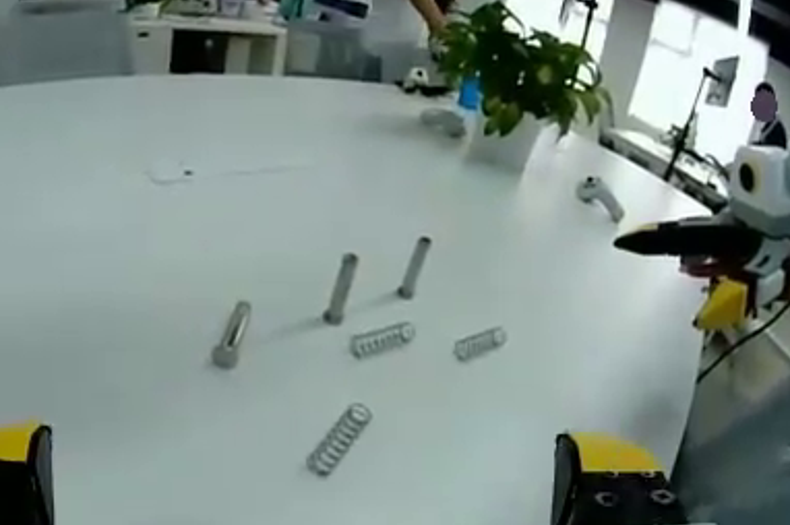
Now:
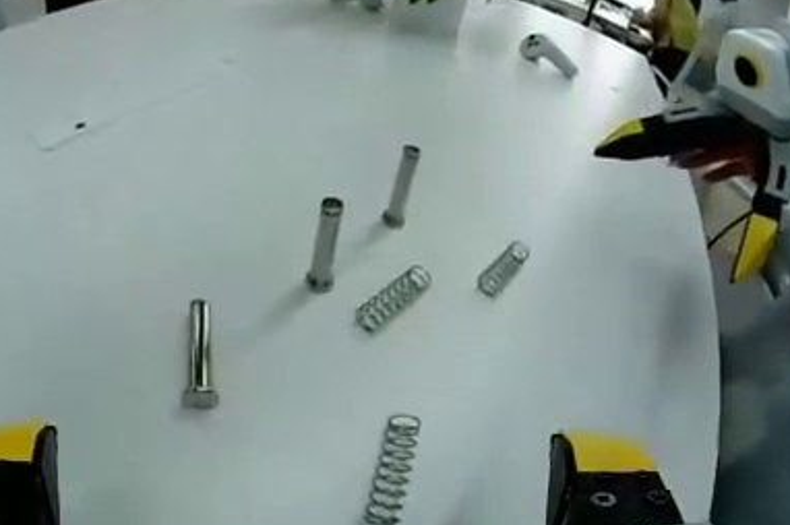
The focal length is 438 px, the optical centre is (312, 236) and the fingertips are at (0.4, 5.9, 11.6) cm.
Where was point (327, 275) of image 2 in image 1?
[339, 314]
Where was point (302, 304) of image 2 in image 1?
[314, 328]
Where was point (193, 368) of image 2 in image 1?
[227, 337]
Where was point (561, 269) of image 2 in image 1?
[537, 357]
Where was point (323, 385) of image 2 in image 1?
[311, 379]
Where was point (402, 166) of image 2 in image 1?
[416, 251]
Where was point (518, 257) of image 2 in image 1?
[496, 340]
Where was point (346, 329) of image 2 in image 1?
[340, 352]
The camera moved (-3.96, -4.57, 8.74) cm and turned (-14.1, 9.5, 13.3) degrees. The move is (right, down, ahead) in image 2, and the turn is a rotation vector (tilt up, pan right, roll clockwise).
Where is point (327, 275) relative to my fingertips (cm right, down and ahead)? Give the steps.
Match in image 1: (339, 314)
Lens distortion: small
Corrected for the turn = (339, 314) rotated by (14.1, -9.5, -13.3) degrees = (271, 206)
Disparity in y = 206 - 275 = -69 px
Pixels from centre = 206 - 236 = -30 px
Depth = (focal length · move down - pixels from centre · move ahead) / disparity = (438 · (-4.57) - (-30) · 8.74) / (-69) = (-2001.66 - (-262.2)) / (-69) = -1739.46 / (-69) = 25.2 cm
Right of the camera = (x - centre x) · depth / focal length = (327 - 312) · 25.2 / 438 = 0.9 cm
Down from the camera = (y - centre y) · depth / focal length = (275 - 236) · 25.2 / 438 = 2.2 cm
From the fingertips = (right, down, depth) - fingertips = (0.9, 2.2, 25.2) - (0.4, 5.9, 11.6) = (0.5, -3.7, 13.6) cm
Between the fingers? no
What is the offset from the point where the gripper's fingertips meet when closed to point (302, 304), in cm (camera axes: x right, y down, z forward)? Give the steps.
Match in image 1: (314, 328)
Lens distortion: small
Corrected for the turn = (314, 328) rotated by (14.1, -9.5, -13.3) degrees = (250, 225)
Disparity in y = 225 - 304 = -79 px
Pixels from centre = 225 - 236 = -11 px
Depth = (focal length · move down - pixels from centre · move ahead) / disparity = (438 · (-4.57) - (-11) · 8.74) / (-79) = (-2001.66 - (-96.14)) / (-79) = -1905.52 / (-79) = 24.1 cm
Right of the camera = (x - centre x) · depth / focal length = (302 - 312) · 24.1 / 438 = -0.6 cm
Down from the camera = (y - centre y) · depth / focal length = (304 - 236) · 24.1 / 438 = 3.7 cm
From the fingertips = (right, down, depth) - fingertips = (-0.6, 3.7, 24.1) - (0.4, 5.9, 11.6) = (-1.0, -2.2, 12.5) cm
Between the fingers? no
